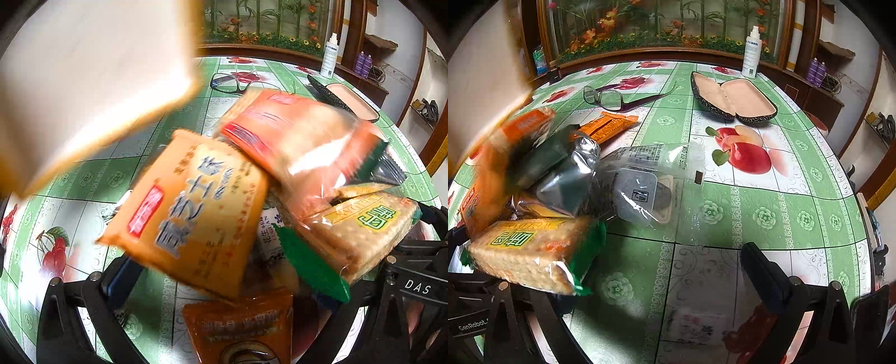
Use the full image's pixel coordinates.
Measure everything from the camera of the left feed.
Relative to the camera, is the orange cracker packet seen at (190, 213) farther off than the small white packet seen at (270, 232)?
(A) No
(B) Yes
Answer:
(A) No
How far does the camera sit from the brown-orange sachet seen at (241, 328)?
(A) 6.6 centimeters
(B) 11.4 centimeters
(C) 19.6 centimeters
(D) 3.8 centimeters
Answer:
(A) 6.6 centimeters
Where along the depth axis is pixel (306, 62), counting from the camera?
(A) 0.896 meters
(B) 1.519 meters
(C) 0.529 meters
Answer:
(A) 0.896 meters
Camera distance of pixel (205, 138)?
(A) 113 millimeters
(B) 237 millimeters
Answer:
(A) 113 millimeters
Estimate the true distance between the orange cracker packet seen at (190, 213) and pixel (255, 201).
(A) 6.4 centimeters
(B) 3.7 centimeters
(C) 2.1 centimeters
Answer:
(B) 3.7 centimeters
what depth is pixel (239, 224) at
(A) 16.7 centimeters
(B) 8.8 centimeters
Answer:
(B) 8.8 centimeters
